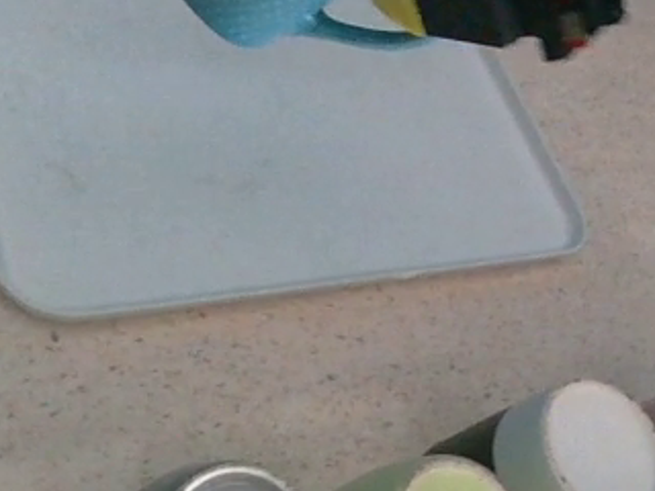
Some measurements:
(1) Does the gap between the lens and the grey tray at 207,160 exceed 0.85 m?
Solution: Nope
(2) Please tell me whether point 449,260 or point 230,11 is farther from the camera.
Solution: Point 449,260 is the farther one.
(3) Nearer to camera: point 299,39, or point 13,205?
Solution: Point 13,205.
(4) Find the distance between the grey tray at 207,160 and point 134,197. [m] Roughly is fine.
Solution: Estimated: 0.05 m.
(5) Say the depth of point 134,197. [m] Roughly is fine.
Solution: I'd estimate 0.43 m.
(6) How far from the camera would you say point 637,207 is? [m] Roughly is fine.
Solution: It's roughly 0.60 m from the lens.
